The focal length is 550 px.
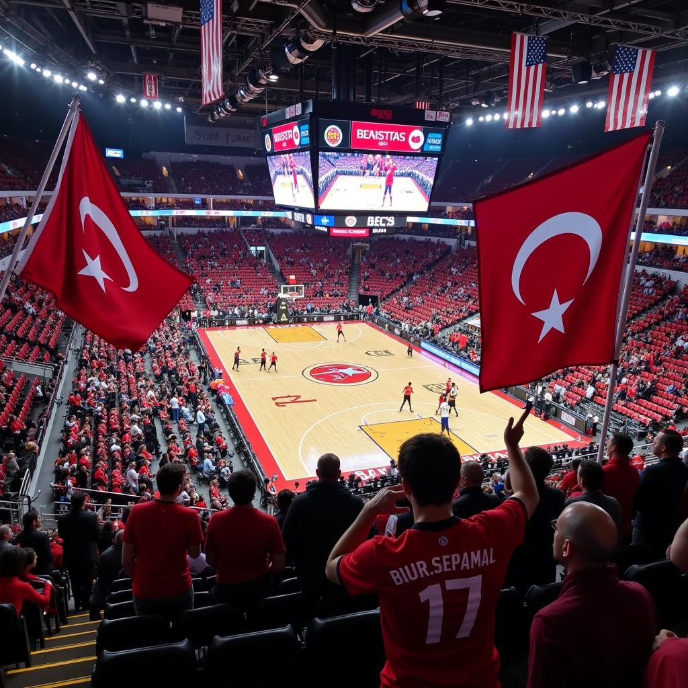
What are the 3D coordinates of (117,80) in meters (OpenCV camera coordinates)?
(-11.91, -13.85, 29.02)

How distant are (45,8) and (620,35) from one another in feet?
64.1

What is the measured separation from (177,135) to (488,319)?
165ft

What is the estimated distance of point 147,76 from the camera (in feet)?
80.7

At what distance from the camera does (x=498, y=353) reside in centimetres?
492

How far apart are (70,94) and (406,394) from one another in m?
33.7

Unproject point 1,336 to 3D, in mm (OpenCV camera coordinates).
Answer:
(-11405, -257, 18375)

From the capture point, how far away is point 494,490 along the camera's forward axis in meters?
10.5

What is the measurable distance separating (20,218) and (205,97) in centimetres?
1850

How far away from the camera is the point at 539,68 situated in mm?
14656

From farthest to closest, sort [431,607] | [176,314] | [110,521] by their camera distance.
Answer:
[176,314] → [110,521] → [431,607]

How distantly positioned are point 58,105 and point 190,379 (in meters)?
28.1

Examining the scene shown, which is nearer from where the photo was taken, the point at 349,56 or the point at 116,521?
the point at 116,521

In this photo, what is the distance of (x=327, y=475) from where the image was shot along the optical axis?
12.9 feet

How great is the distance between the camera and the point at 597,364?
510 cm

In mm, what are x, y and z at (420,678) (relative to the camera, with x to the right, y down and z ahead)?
(276, 1211, 2002)

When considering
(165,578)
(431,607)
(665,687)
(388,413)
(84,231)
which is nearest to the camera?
(665,687)

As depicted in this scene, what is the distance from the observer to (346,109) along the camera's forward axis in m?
15.1

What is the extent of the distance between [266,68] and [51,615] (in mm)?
21117

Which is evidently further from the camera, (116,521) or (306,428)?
(306,428)

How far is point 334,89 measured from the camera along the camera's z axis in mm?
17375

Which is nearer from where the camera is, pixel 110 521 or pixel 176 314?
pixel 110 521

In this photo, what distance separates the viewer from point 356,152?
625 inches
